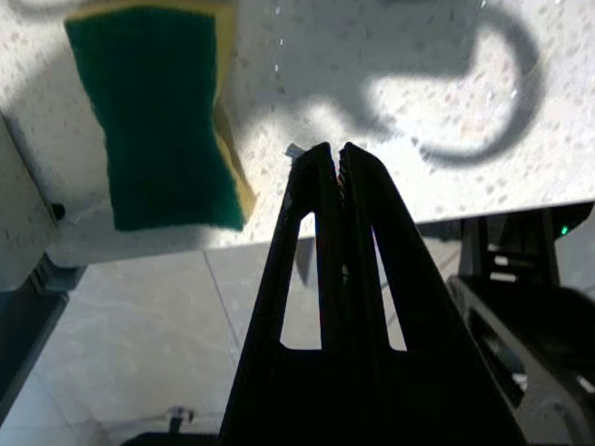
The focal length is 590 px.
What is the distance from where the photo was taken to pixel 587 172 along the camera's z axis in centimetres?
25.0

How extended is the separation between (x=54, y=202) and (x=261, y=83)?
11.8 cm

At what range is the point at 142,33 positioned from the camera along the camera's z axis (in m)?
0.208

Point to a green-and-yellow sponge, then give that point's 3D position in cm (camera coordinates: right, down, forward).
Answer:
(163, 113), at (-5.1, -4.2, 22.4)

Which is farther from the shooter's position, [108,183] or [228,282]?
[228,282]

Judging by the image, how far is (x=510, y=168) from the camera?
252 millimetres

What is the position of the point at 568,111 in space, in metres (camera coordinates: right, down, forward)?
(0.109, -0.045, 0.238)

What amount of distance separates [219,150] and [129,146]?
0.118 ft

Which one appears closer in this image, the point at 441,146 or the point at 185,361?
the point at 441,146

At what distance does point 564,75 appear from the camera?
231 millimetres

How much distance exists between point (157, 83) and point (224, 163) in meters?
0.041

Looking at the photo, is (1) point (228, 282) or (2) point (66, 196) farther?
(1) point (228, 282)

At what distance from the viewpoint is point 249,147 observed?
0.254 meters

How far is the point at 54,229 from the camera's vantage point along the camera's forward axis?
0.283m

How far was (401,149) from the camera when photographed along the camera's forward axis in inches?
9.89

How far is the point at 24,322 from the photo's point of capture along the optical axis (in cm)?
34.5

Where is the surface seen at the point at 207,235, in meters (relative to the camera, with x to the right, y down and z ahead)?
(-0.042, 0.006, 0.276)
